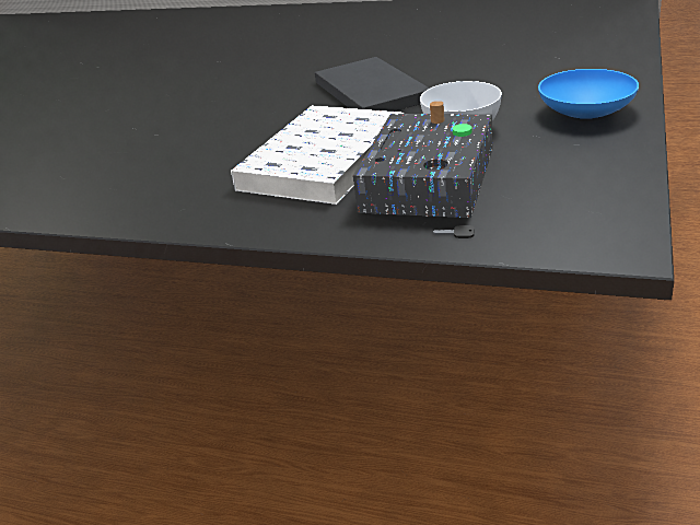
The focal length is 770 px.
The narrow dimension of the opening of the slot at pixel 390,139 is 1.7 centimetres.
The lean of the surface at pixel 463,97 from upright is 22 degrees.
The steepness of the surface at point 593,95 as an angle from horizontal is 30 degrees.
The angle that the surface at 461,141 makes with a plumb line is 89 degrees.
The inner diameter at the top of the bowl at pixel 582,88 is 14.6 centimetres.
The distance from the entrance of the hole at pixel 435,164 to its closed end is 1.0 centimetres.
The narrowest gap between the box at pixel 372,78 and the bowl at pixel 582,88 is 19.0 centimetres.
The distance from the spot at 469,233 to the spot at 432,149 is 15.5 centimetres.
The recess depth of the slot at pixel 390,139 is 0.4 centimetres.
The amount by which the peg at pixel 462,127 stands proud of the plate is 0.7 centimetres.
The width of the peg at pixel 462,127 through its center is 2.7 centimetres.
